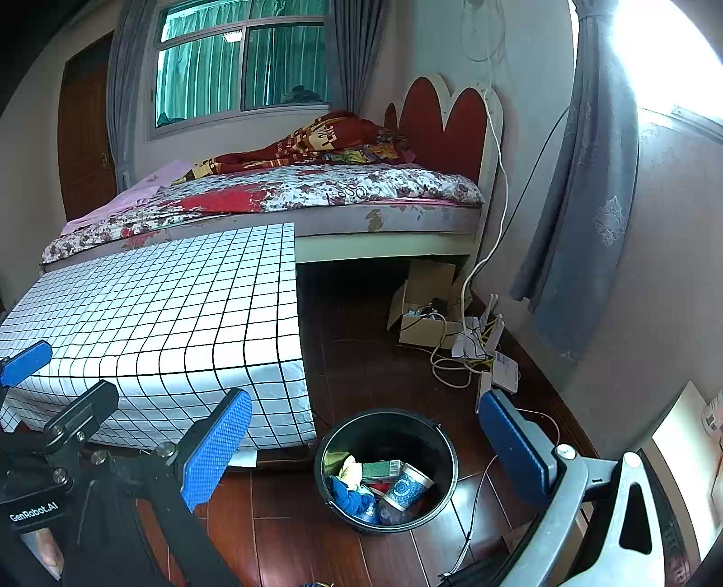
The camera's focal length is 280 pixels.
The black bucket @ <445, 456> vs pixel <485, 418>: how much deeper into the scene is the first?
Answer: 33.9cm.
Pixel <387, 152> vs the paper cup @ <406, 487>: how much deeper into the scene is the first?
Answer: 98.2cm.
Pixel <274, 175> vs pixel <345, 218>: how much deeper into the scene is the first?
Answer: 20.4cm.
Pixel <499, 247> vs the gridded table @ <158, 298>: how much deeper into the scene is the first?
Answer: 51.8cm.
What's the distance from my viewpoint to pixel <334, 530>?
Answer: 48.4cm.
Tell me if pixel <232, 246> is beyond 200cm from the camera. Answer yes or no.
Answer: No.
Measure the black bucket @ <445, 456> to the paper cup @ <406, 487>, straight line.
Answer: 9.5cm.
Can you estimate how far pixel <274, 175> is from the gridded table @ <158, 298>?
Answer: 84.6cm.
